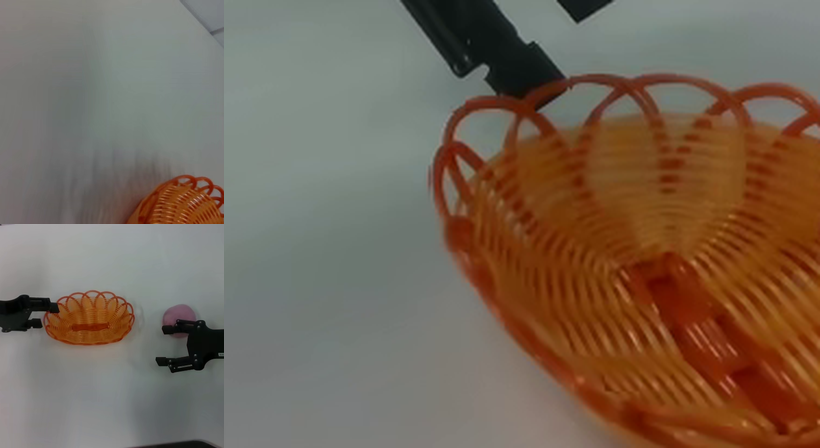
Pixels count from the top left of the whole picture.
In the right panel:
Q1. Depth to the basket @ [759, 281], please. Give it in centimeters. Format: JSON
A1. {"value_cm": 35.0}

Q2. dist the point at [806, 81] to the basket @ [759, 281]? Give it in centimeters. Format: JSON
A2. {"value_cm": 14.4}

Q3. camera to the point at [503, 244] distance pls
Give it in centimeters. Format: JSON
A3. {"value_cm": 35.0}

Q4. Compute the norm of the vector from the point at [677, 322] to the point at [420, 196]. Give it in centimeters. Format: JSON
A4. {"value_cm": 11.6}

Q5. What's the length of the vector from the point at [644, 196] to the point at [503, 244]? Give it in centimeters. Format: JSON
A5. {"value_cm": 5.1}

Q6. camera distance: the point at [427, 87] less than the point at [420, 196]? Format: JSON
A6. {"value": false}

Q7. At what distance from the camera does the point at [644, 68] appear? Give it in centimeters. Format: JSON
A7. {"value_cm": 49.8}

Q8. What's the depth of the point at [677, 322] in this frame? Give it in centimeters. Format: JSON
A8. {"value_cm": 34.2}

